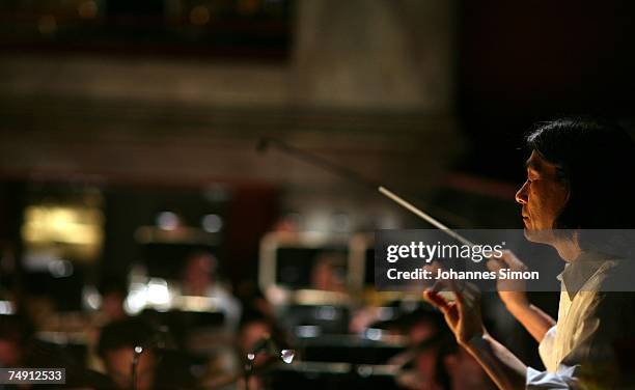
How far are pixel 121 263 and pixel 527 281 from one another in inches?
426

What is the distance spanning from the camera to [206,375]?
634cm

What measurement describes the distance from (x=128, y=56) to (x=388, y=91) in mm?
2801

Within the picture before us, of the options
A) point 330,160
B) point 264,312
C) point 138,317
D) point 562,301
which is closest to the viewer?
point 562,301

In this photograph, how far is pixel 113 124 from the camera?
39.3 feet

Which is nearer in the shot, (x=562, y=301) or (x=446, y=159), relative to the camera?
(x=562, y=301)

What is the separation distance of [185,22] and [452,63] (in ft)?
9.59

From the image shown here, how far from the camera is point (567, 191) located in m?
3.33

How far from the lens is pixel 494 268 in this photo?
11.9 feet

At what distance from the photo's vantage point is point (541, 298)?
149 inches

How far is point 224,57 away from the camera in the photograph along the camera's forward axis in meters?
12.3

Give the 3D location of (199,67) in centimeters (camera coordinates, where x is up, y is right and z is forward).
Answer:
(134, -124, 1214)

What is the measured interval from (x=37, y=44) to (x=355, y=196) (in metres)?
3.84

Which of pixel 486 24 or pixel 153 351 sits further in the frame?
pixel 486 24

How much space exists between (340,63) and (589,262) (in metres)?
8.78

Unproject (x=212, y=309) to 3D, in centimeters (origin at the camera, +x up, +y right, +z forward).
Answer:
(-92, -85, 926)

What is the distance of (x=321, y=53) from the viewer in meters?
12.1

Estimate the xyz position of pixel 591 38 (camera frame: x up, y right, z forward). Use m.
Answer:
(1.59, 2.79, 11.68)

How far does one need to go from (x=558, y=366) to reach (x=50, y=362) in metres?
2.28

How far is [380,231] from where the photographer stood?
154 inches

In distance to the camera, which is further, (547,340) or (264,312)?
(264,312)

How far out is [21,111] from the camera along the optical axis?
1197 cm

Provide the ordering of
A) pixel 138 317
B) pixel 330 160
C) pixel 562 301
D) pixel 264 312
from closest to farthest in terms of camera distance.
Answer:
pixel 562 301
pixel 138 317
pixel 264 312
pixel 330 160
